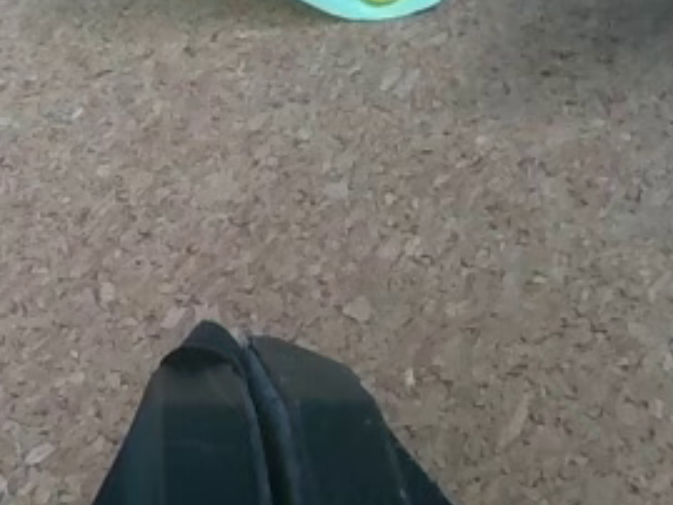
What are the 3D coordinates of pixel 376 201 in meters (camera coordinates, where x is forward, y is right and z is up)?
(0.134, 0.005, 0.007)

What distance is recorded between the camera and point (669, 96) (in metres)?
0.152

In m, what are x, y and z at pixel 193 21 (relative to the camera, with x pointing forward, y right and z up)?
(0.164, -0.023, 0.038)

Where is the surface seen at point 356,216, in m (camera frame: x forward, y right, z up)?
(0.131, 0.002, 0.004)

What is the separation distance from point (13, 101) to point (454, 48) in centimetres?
6.9

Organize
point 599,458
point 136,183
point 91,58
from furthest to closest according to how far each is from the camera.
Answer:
point 91,58 → point 136,183 → point 599,458

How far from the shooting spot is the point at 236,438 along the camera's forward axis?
80mm

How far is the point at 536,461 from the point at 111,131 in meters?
0.076

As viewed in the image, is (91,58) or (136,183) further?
(91,58)

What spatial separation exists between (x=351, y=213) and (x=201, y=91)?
35 millimetres

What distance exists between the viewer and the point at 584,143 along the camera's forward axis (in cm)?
14.3

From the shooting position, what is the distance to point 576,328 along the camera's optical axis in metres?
0.119

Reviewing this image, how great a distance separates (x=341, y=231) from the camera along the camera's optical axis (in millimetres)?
129

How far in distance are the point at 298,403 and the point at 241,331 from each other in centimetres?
3.4

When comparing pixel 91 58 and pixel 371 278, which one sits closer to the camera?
pixel 371 278

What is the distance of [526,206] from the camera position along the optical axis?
13.4cm

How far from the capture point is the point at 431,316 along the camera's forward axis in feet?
0.393

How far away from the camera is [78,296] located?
4.70 inches

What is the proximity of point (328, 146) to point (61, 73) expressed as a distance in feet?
0.149

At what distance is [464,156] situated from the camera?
141 millimetres

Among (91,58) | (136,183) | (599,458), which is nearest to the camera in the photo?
(599,458)
